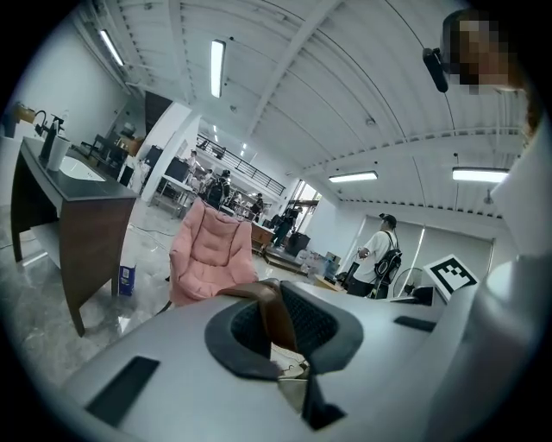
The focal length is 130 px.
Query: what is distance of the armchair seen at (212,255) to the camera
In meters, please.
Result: 1.06
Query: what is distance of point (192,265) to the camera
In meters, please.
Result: 0.84
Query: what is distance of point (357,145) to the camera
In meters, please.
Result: 1.88
